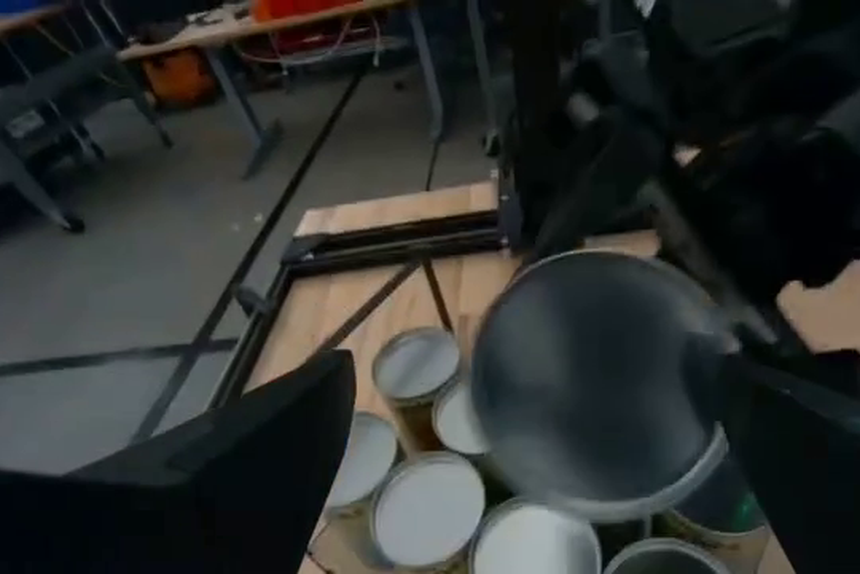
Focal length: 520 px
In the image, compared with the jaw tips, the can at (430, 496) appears lower.
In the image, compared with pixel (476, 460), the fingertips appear higher.
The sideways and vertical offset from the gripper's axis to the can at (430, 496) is 50 mm left and 154 mm down.
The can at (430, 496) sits 214 mm from the gripper's fingertips.
